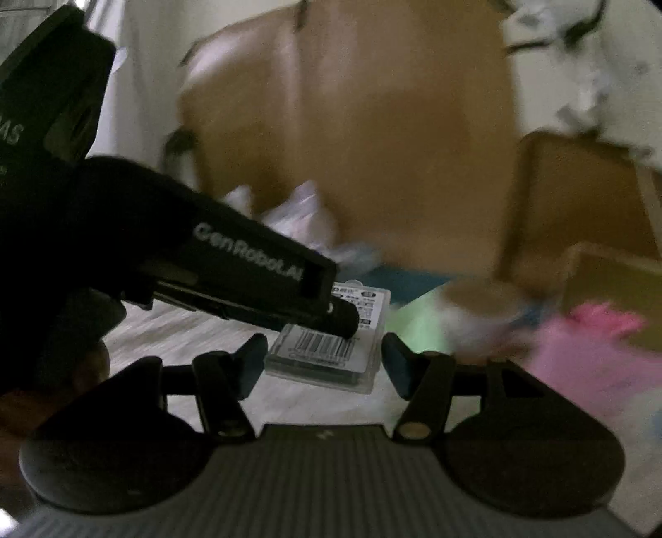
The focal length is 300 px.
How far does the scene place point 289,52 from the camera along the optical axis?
0.527 meters

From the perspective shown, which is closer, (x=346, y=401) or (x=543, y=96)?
(x=346, y=401)

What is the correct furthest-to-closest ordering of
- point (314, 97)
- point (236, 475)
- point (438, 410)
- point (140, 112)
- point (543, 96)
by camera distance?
point (140, 112)
point (314, 97)
point (543, 96)
point (438, 410)
point (236, 475)

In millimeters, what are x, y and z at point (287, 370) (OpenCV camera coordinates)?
(-16, 42, 116)

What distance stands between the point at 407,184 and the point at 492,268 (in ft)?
0.706

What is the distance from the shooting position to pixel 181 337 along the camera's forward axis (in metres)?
0.300

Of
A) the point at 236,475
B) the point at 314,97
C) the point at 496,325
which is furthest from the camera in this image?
the point at 314,97

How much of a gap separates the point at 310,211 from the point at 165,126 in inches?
21.14

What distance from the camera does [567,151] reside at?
1.198 ft

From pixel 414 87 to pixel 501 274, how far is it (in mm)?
362

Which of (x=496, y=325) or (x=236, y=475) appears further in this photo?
(x=496, y=325)

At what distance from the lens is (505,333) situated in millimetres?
222

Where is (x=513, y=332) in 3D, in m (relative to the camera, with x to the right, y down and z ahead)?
(0.161, 0.059, 0.225)

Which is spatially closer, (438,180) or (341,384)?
(341,384)

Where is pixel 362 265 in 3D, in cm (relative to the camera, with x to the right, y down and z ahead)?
(5.2, 0.1, 44.6)

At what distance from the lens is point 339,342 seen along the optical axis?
125 millimetres

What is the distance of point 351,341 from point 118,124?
87.2cm

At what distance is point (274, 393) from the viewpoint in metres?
0.228

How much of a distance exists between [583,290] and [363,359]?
44.0 centimetres

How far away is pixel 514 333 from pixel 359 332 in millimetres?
179

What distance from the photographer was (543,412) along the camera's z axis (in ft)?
0.169

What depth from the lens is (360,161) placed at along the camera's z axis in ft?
1.791

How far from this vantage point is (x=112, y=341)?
0.278 metres
